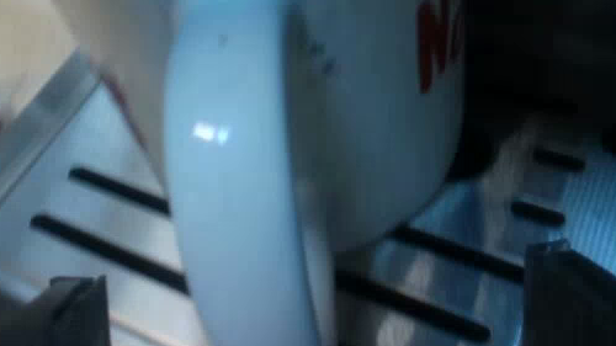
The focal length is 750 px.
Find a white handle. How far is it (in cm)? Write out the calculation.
Location: (254, 267)
Edges: (171, 204), (293, 183)
Apparent size = √((293 − 171)² + (204 − 183)²) = 124 px
True size ≈ 1.6 cm
Distance from the camera = focal length × true size ÷ apparent size = 750 × 1.6 ÷ 124 = 9.7 cm
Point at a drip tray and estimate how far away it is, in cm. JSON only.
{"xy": [63, 200], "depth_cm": 19.4}
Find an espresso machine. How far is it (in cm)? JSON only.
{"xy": [574, 156], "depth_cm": 17.7}
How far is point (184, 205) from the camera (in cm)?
9.3
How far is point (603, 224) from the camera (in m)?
0.165
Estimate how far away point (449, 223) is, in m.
0.171
